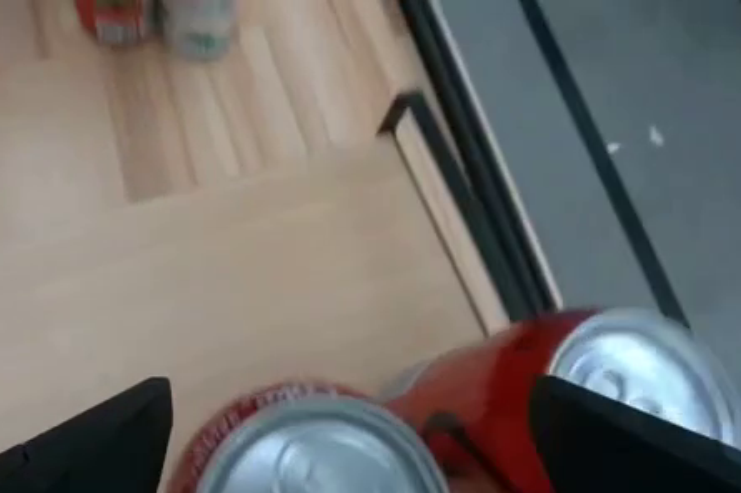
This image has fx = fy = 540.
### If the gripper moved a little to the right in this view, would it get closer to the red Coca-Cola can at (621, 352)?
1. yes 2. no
1

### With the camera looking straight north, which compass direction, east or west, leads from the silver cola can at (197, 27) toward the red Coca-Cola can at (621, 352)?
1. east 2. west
1

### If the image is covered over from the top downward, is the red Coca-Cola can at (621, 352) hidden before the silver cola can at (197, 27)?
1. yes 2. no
2

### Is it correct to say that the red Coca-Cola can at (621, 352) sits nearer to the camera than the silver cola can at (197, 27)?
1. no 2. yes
2

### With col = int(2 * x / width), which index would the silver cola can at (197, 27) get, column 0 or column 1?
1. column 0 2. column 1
1

